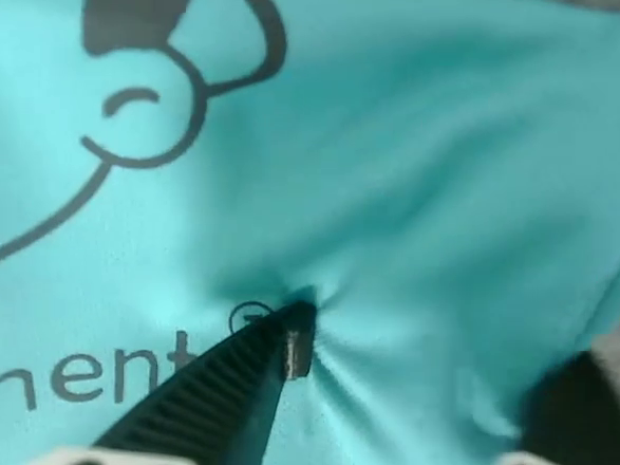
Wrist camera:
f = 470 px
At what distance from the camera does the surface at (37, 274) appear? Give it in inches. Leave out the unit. 4.4
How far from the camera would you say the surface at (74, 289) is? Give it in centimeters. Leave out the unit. 11.5
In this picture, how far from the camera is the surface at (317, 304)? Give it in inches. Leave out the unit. 4.6
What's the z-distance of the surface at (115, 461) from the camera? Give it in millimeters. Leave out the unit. 73
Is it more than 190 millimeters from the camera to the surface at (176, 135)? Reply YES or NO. NO
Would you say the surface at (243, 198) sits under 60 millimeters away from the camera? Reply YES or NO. NO
